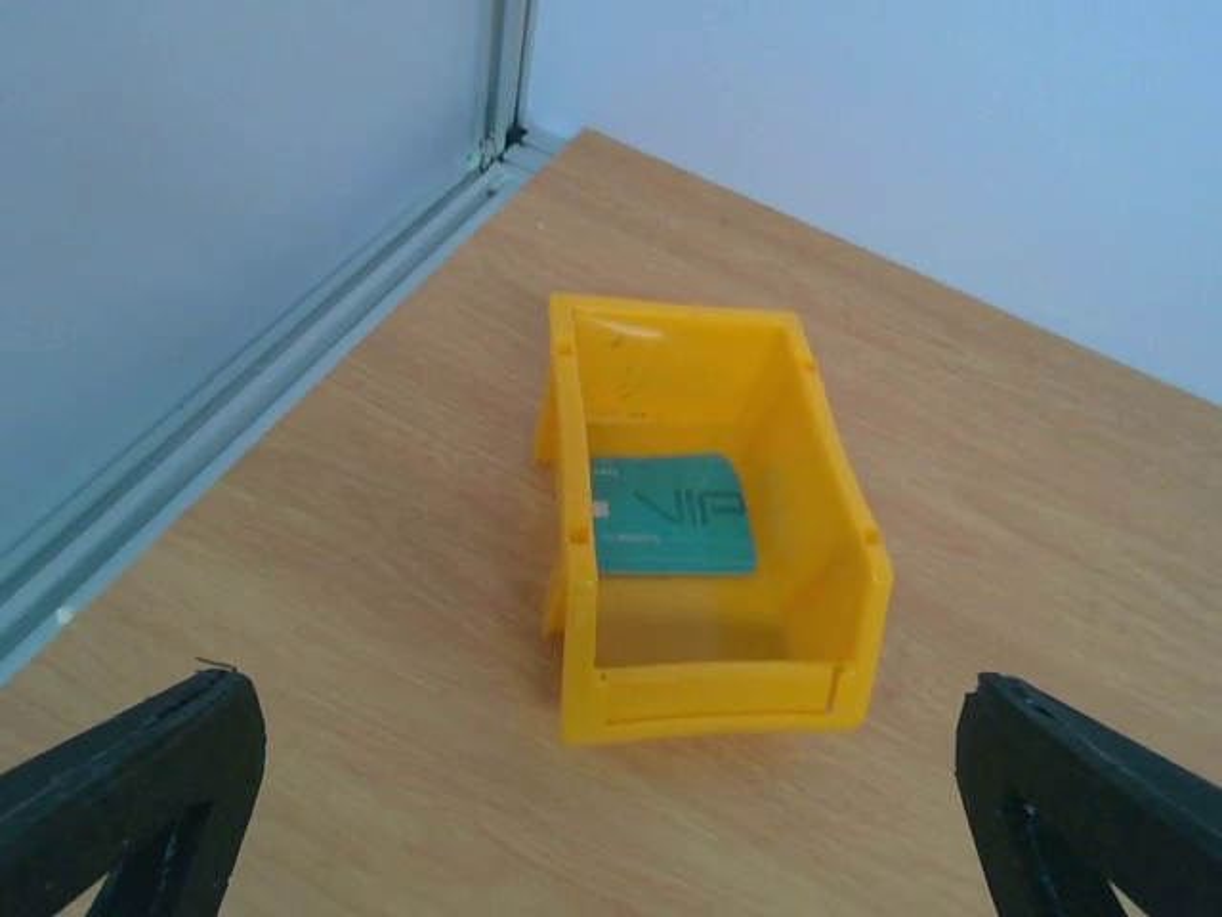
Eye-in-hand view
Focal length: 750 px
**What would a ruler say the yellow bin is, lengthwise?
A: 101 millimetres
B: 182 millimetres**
B

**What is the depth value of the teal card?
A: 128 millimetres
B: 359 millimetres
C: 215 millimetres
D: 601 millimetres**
B

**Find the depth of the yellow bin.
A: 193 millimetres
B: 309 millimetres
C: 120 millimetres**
B

